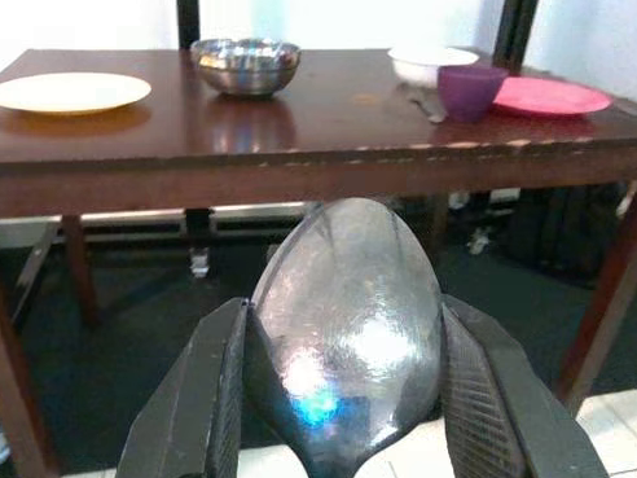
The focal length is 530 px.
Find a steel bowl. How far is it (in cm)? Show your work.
Position in the image: (251, 66)
Endpoints: (197, 67), (295, 67)
Span in pixels = 295 - 197 = 98 px
True span ≈ 14.3 cm
Distance = focal length · true span / span in pixels = 530 · 14.3 / 98 = 77.3 cm
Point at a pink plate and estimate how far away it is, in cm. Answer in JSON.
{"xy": [525, 95], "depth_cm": 82.8}
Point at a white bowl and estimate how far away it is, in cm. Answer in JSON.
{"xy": [416, 65], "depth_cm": 86.0}
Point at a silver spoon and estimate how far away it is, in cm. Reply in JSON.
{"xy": [343, 334], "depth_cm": 9.4}
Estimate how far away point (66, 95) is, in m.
0.760
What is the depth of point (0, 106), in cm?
70.6
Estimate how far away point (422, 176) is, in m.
0.631
